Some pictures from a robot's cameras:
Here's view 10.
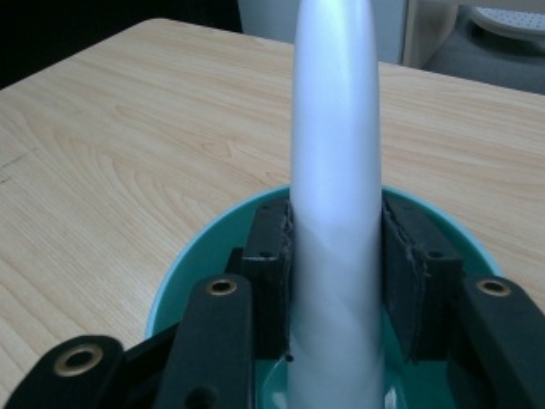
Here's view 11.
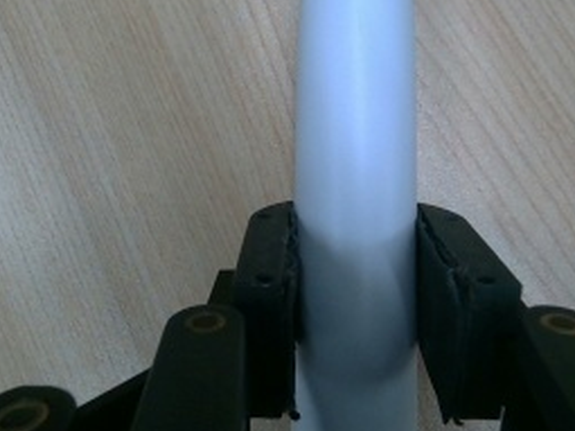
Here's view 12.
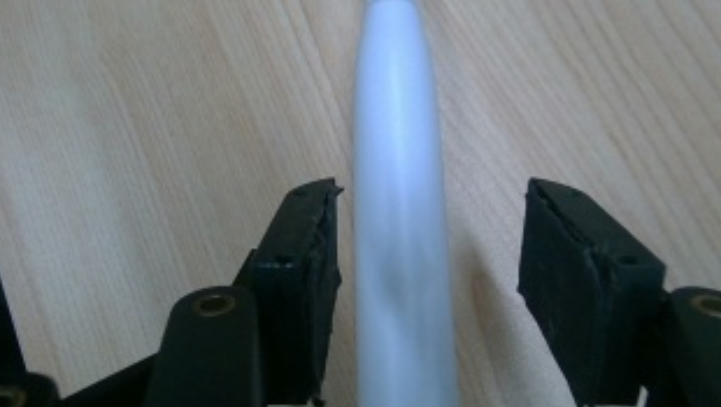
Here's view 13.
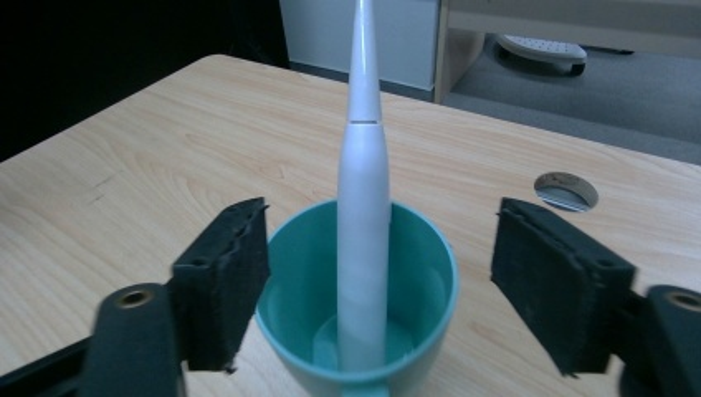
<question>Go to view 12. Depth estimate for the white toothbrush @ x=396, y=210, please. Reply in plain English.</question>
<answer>About 12.8cm.</answer>
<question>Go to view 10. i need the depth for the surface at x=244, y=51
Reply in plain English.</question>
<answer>I'd say 42.2cm.</answer>
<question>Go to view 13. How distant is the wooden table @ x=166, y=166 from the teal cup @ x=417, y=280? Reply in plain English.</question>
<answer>roughly 30.9cm</answer>
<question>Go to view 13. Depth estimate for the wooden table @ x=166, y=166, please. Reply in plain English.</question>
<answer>38.2cm from the camera.</answer>
